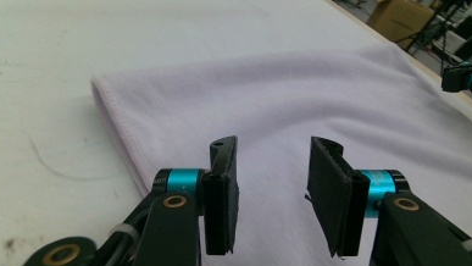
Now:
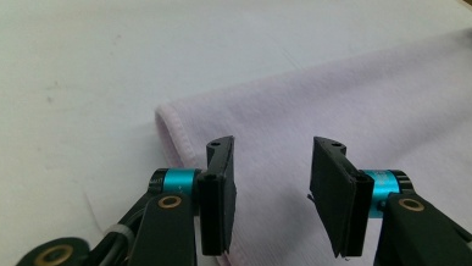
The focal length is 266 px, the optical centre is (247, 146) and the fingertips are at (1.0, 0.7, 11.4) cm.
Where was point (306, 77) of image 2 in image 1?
[221, 66]
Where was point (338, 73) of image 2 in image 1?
[248, 67]
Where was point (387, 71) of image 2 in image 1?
[291, 68]
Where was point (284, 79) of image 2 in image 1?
[202, 67]
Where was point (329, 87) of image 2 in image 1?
[239, 76]
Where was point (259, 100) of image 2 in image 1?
[178, 80]
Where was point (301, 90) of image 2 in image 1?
[215, 76]
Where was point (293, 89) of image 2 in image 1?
[208, 75]
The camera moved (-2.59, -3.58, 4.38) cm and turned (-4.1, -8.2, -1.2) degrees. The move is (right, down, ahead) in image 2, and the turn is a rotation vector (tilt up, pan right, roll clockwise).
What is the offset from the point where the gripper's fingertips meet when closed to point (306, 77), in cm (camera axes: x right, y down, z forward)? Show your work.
Match in image 1: (221, 66)
Lens distortion: small
With the camera's turn undone = (221, 66) rotated by (4.1, 8.2, 1.2) degrees = (261, 45)
Parallax in x = 261 − 306 = -45 px
Pixels from centre = 261 − 247 = 14 px
Depth = (focal length × move right − pixels from centre × move ahead) / parallax = (266 × (-2.59) − 14 × 4.38) / (-45) = (-688.94 − 61.32) / (-45) = -750.26 / (-45) = 16.7 cm
Right of the camera = (x − centre x) × depth / focal length = (306 − 247) × 16.7 / 266 = 3.7 cm
Down from the camera = (y − centre y) × depth / focal length = (77 − 146) × 16.7 / 266 = -4.3 cm
From the fingertips = (right, down, depth) − fingertips = (3.7, -4.3, 16.7) − (1.0, 0.7, 11.4) = (2.7, -5.0, 5.3) cm
Would the fingertips close on that exact spot? no
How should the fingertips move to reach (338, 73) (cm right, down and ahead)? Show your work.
Match in image 1: (248, 67)
Lens distortion: small
With the camera's turn undone = (248, 67) rotated by (4.1, 8.2, 1.2) degrees = (289, 45)
Parallax in x = 289 − 338 = -49 px
Pixels from centre = 289 − 247 = 42 px
Depth = (focal length × move right − pixels from centre × move ahead) / parallax = (266 × (-2.59) − 42 × 4.38) / (-49) = (-688.94 − 183.96) / (-49) = -872.9 / (-49) = 17.8 cm
Right of the camera = (x − centre x) × depth / focal length = (338 − 247) × 17.8 / 266 = 6.1 cm
Down from the camera = (y − centre y) × depth / focal length = (73 − 146) × 17.8 / 266 = -4.9 cm
From the fingertips = (right, down, depth) − fingertips = (6.1, -4.9, 17.8) − (1.0, 0.7, 11.4) = (5.1, -5.6, 6.4) cm
Would the fingertips close on that exact spot? no
